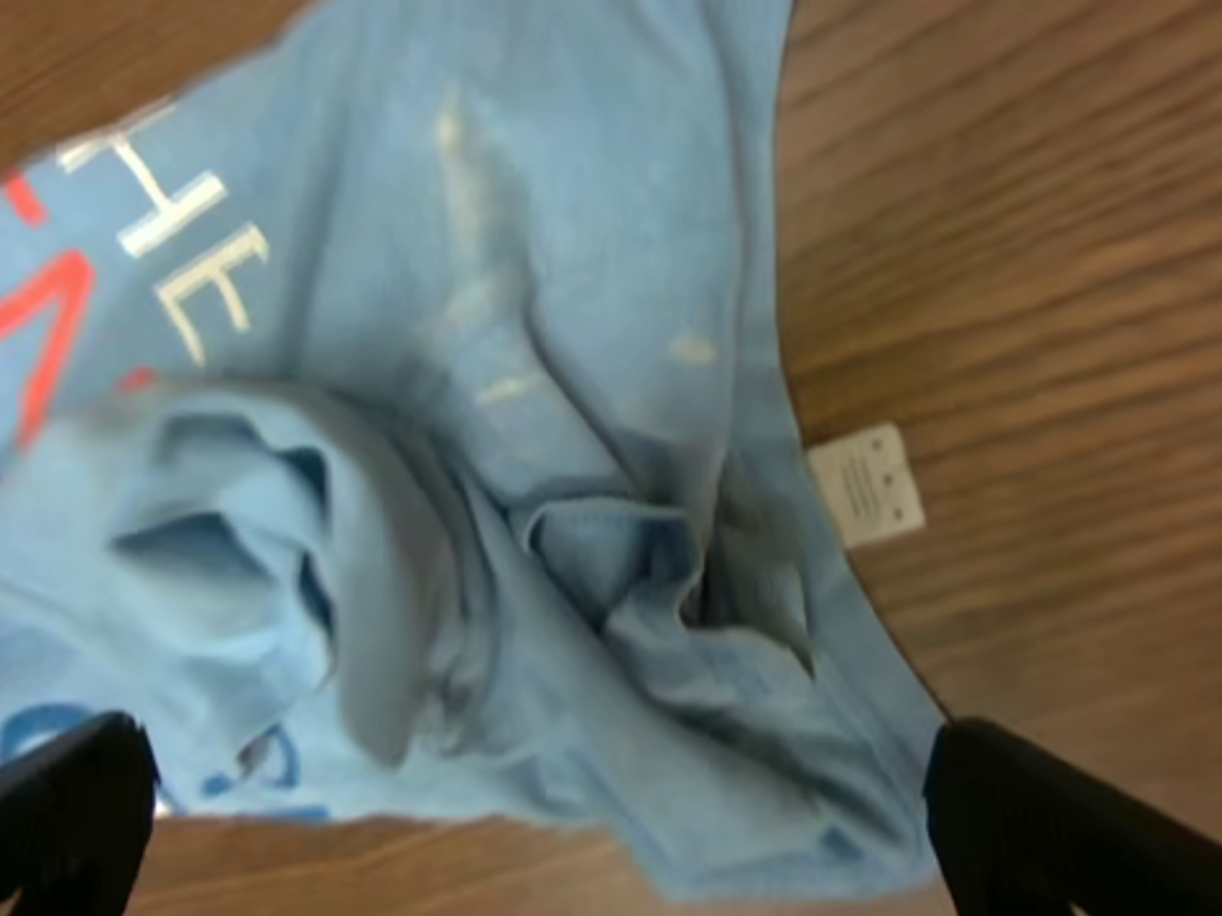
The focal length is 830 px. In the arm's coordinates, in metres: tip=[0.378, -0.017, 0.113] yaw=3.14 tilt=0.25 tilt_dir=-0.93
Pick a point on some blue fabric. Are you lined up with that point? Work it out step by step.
Blue fabric: at (440, 572)
Spot straight below the gripper: (605, 520)
Error right in the picture ~ -0.031 m
Error up in the picture ~ -0.005 m
Picture right, in the arm's axes = (cos(yaw), sin(yaw)) = (cos(3.14), sin(3.14)) = (-1.000, 0.002)
Picture up, in the arm's axes = (-sin(yaw), cos(yaw)) = (-0.002, -1.000)
Move = error right * picture right + error up * picture up = -0.031 * (-1.000, 0.002) + (-0.005) * (-0.002, -1.000) = (0.031, 0.005) m
New position = tip + move = (0.378, -0.017) + (0.031, 0.005) = (0.409, -0.012) m
Distance to move = sqrt(0.031**2 + 0.005**2) = 0.031 m
Lined up (within 0.02 m)? 0.031 >= 0.02, so no
